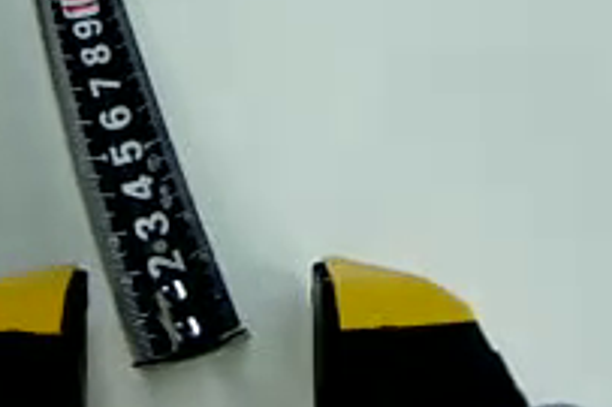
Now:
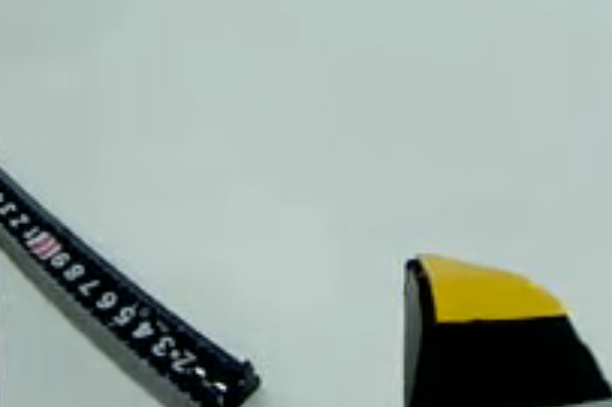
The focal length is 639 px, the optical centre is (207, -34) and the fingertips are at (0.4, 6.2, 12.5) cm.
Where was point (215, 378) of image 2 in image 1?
[191, 310]
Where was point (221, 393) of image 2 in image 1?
[185, 335]
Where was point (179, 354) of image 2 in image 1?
[167, 255]
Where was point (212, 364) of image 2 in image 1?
[198, 288]
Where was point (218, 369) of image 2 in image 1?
[202, 299]
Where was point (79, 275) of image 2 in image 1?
[100, 63]
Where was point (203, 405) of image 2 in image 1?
[158, 339]
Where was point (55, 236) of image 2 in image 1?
out of view
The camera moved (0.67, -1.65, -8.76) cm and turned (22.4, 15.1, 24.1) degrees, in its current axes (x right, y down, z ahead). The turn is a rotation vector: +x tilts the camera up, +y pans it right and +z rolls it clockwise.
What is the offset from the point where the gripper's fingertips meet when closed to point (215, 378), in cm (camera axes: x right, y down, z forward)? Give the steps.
Same point in image 1: (191, 310)
Lens distortion: too large to triangulate
Depth by eye: about 17.5 cm
Right of the camera: about 0.3 cm
Down from the camera: about 13.3 cm
Offset = (right, down, depth) - fingertips = (0.3, 13.3, 17.5) - (0.4, 6.2, 12.5) = (-0.1, 7.1, 5.0) cm
Between the fingers? no
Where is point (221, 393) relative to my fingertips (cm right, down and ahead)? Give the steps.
Same point in image 1: (185, 335)
Lens distortion: too large to triangulate
Depth by eye: about 17.1 cm
Right of the camera: about 0.5 cm
Down from the camera: about 13.6 cm
Offset = (right, down, depth) - fingertips = (0.5, 13.6, 17.1) - (0.4, 6.2, 12.5) = (0.1, 7.4, 4.6) cm
Between the fingers? no
